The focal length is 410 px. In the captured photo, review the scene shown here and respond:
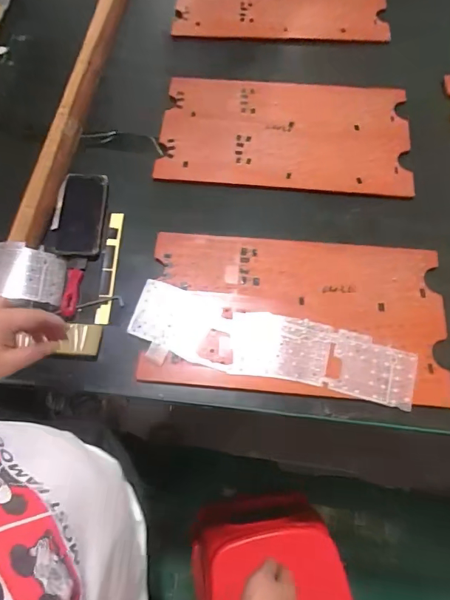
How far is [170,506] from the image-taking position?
1253 millimetres

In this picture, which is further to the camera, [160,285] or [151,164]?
[151,164]

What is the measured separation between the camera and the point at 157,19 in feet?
3.107

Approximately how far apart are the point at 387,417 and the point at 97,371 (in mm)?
436

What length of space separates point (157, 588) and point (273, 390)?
0.865 m

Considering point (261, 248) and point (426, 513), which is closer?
point (261, 248)

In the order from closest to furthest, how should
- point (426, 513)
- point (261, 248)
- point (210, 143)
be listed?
point (261, 248)
point (210, 143)
point (426, 513)

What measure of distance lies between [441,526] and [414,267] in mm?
952

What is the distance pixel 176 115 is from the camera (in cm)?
82.2

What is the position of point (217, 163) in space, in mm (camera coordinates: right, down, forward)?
(-15, -248, 768)

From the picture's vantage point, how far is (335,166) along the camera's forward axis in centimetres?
77.9

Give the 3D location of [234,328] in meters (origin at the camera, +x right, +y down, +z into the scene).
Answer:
(0.014, 0.046, 0.643)

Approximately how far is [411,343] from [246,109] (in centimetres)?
54.3

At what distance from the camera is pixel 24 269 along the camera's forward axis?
0.649 m

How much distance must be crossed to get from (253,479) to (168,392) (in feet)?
2.684

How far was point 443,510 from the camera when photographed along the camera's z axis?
1236 mm

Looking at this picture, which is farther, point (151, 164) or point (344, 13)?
point (344, 13)

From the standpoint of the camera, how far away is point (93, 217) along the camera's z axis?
72.4 centimetres

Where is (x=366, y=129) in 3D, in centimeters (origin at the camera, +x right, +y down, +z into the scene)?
(26.8, -32.3, 81.8)

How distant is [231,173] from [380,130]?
304 millimetres

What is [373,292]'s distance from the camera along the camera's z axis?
0.671 m

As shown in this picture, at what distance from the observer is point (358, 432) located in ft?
4.078

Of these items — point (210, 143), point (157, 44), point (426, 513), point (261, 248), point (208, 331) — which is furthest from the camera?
point (426, 513)
